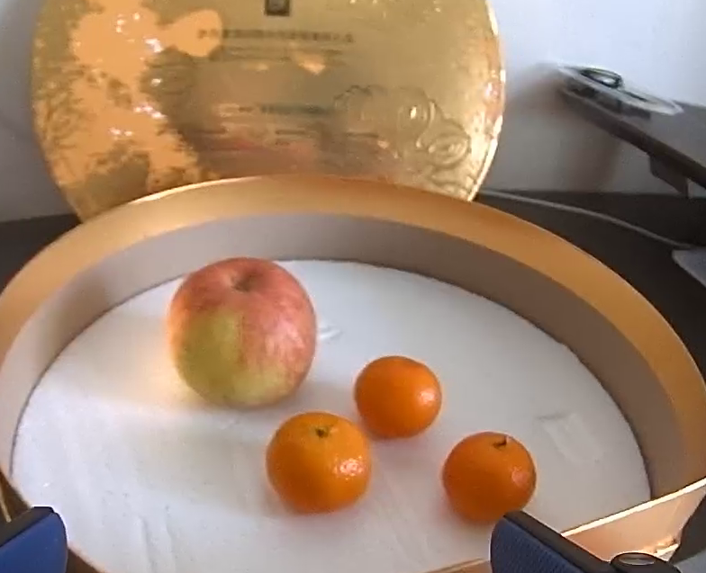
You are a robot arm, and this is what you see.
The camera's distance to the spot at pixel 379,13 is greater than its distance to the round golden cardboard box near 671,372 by 14 cm.
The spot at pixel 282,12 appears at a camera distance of 47 cm.
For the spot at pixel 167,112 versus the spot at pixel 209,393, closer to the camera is the spot at pixel 209,393.
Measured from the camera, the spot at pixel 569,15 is 65 cm away.
